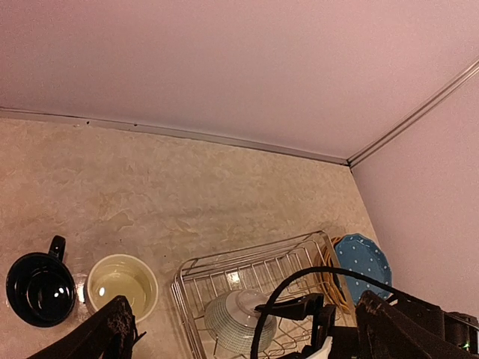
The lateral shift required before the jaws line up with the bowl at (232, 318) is 0.011 metres left.
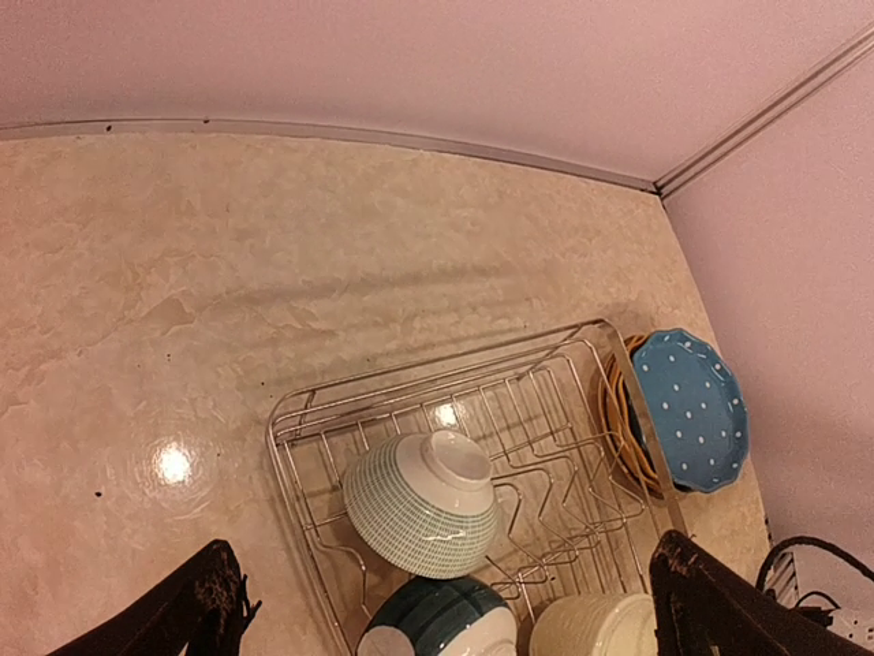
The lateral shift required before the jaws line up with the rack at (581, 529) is 0.145 metres right.
